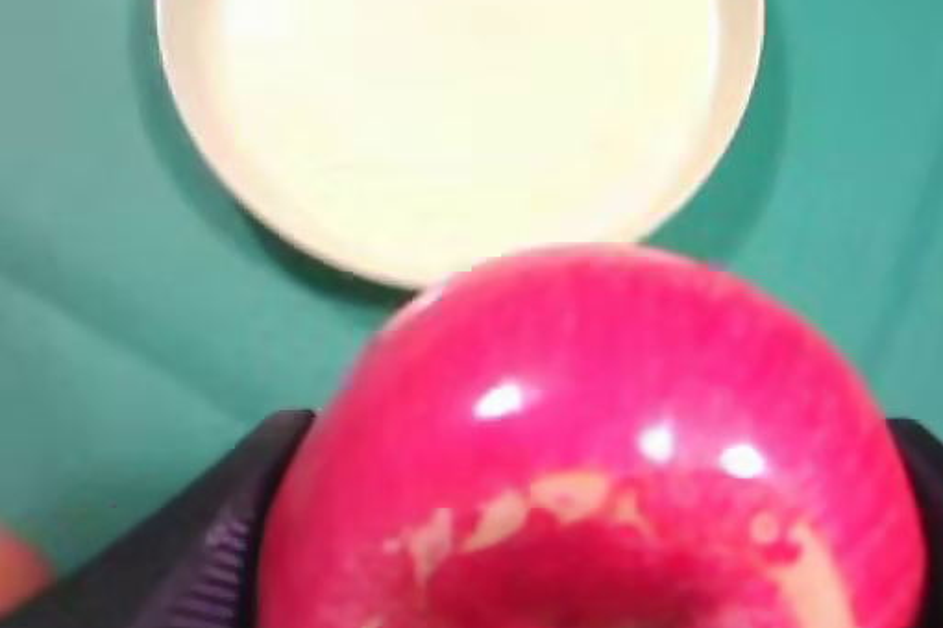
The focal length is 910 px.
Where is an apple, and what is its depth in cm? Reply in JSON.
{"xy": [596, 468], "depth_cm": 7.5}
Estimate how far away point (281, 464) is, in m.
0.10
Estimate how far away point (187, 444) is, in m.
0.25
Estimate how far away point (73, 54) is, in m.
0.27
